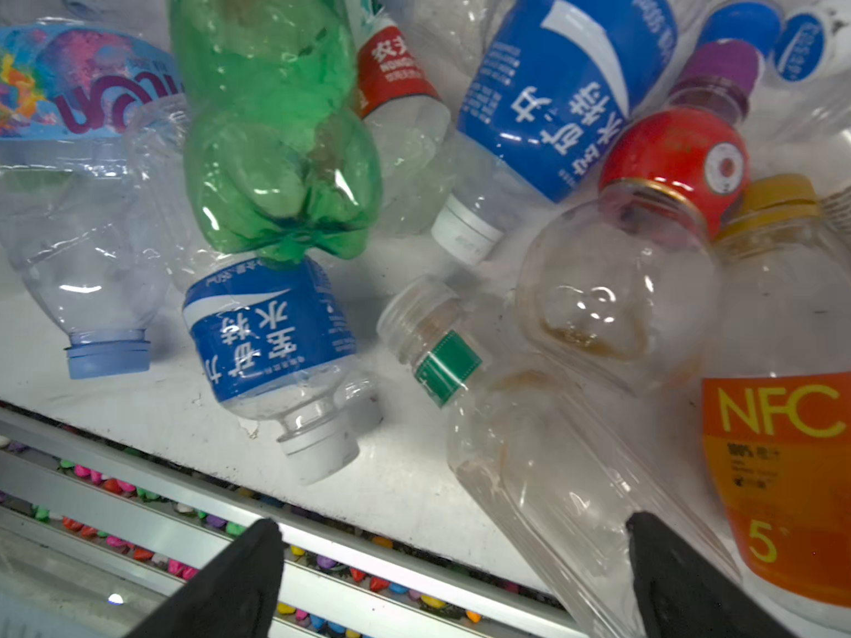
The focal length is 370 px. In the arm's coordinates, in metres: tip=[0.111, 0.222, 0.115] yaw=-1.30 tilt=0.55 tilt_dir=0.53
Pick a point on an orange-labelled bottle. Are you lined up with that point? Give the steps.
Orange-labelled bottle: at (804, 459)
Spot straight below the gripper: (477, 436)
Offset right in the picture: about 0.121 m
Offset up in the picture: about 0.005 m (as if seen from straight overhead; perspective puts the point's pixel below the landing spot)
Picture right, in the arm's axes = (cos(yaw), sin(yaw)) = (cos(-1.30), sin(-1.30)) = (0.267, -0.964)
Picture up, in the arm's axes = (-sin(yaw), cos(yaw)) = (0.964, 0.267)
Move = offset right * picture right + offset up * picture up = 0.121 * (0.267, -0.964) + 0.005 * (0.964, 0.267) = (0.037, -0.115) m
New position = tip + move = (0.111, 0.222) + (0.037, -0.115) = (0.148, 0.107) m
Length of the move = sqrt(0.037^2 + (-0.115)^2) = 0.121 m
Lined up (within 0.02 m)? 0.121 >= 0.02, so no
